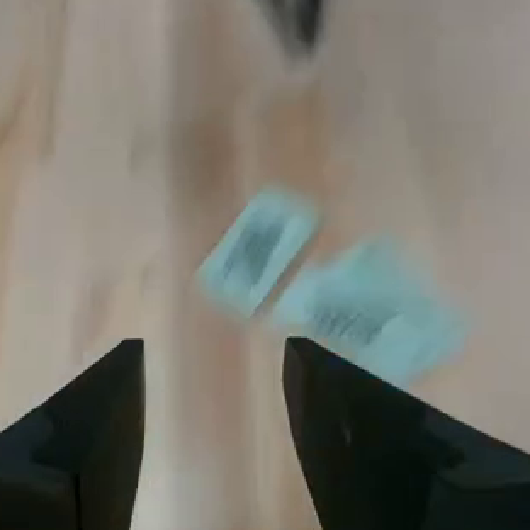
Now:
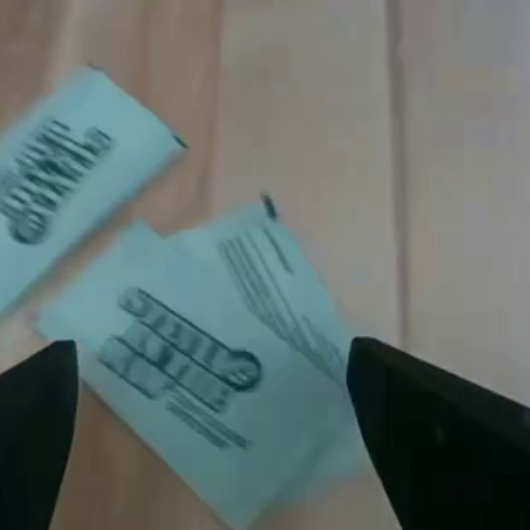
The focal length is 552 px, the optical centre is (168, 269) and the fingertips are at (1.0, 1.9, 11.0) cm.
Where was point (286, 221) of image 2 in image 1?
[381, 254]
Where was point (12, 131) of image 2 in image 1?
[232, 231]
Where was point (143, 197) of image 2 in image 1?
[304, 253]
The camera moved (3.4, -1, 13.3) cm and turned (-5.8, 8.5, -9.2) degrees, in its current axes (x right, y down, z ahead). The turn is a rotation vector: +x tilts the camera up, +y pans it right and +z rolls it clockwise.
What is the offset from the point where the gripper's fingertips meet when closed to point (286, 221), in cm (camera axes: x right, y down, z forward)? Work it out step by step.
Same point in image 1: (381, 254)
Lens distortion: small, but the parallax is too slight for a reliable depth
Depth by eye ≈ 12.5 cm
Right of the camera = (x - centre x) · depth / focal length = (286 - 168) · 12.5 / 552 = 2.7 cm
Down from the camera = (y - centre y) · depth / focal length = (221 - 269) · 12.5 / 552 = -1.1 cm
Offset = (right, down, depth) - fingertips = (2.7, -1.1, 12.5) - (1.0, 1.9, 11.0) = (1.7, -3.0, 1.5) cm
If I closed now, would that point be between the fingertips? no
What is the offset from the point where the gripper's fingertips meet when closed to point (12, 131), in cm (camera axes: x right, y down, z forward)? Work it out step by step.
Same point in image 1: (232, 231)
Lens distortion: small
With the camera's turn undone = (232, 231) rotated by (5.8, -8.5, 9.2) degrees = (160, 179)
Disparity in x = 160 - 12 = 148 px
Pixels from centre = 160 - 168 = -8 px
Depth = (focal length · move right - pixels from centre · move ahead) / disparity = (552 · 3.4 - (-8) · 13.3) / 148 = (1876.8 - (-106.4)) / 148 = 1983.2 / 148 = 13.4 cm
Right of the camera = (x - centre x) · depth / focal length = (12 - 168) · 13.4 / 552 = -3.8 cm
Down from the camera = (y - centre y) · depth / focal length = (131 - 269) · 13.4 / 552 = -3.4 cm
Offset = (right, down, depth) - fingertips = (-3.8, -3.4, 13.4) - (1.0, 1.9, 11.0) = (-4.8, -5.3, 2.4) cm
If I closed now, would that point be between the fingertips? no
